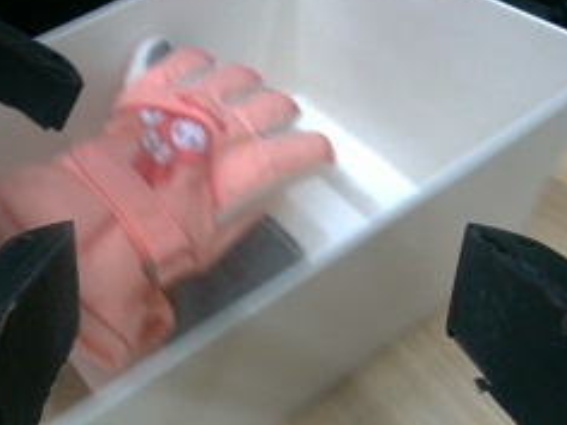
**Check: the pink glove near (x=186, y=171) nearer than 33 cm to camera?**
yes

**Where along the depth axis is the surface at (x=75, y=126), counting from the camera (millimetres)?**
Estimated at 321 mm.

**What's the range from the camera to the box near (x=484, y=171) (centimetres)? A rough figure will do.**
Estimated at 22 cm.

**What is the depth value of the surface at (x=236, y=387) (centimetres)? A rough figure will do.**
About 21 cm.

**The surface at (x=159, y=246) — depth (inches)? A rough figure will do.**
Somewhere near 9 in.

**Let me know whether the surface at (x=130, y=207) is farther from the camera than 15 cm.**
yes

